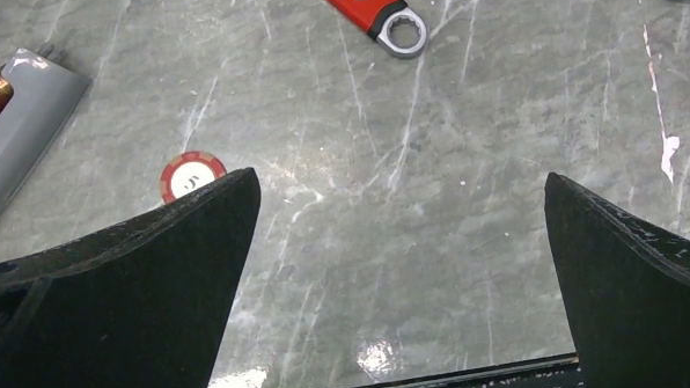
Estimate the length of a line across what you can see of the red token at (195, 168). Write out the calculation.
True span ≈ 3.7 cm
Opposite edges: (160, 185), (215, 159)
Span in the image = sqrt((215 - 160)^2 + (185 - 159)^2) = 61 px
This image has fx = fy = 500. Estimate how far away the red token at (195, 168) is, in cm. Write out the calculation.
Distance from the camera = focal length * true span / span in the image = 500 * 3.7 / 61 = 30.3 cm
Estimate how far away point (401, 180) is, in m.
0.328
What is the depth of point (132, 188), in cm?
30.7
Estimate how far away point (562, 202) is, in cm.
13.1
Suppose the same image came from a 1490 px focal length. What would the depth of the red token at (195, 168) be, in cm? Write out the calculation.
Distance from the camera = focal length * true span / span in the image = 1490 * 3.7 / 61 = 90.4 cm
